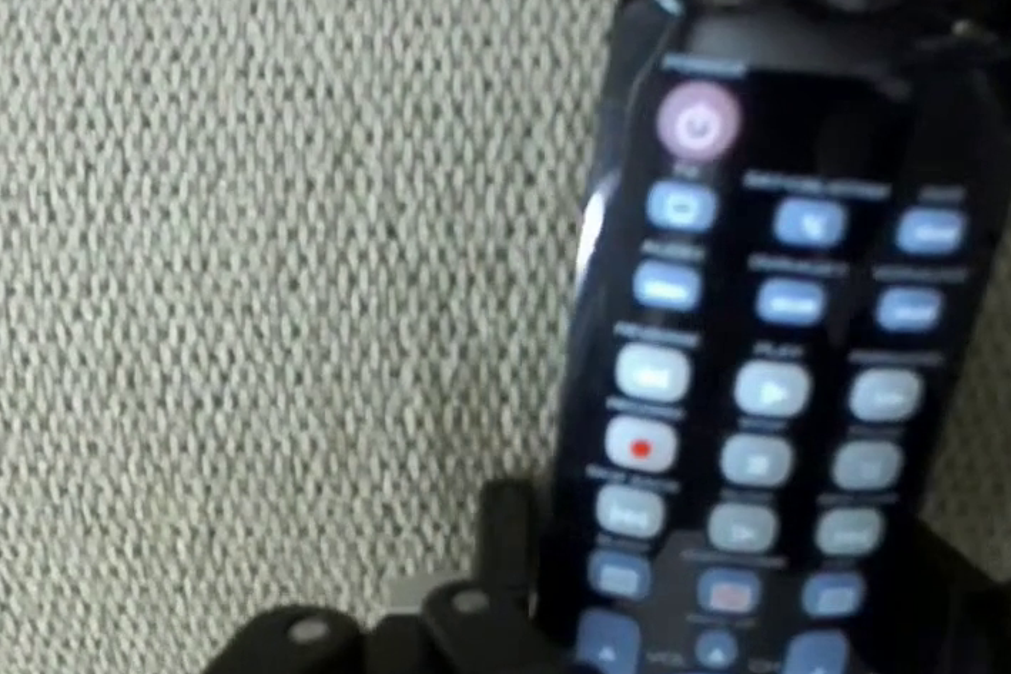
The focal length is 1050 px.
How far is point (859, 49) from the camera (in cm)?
11.3
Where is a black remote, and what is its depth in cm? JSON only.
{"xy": [823, 94], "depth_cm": 11.4}
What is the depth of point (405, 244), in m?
0.155
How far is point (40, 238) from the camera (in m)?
0.161
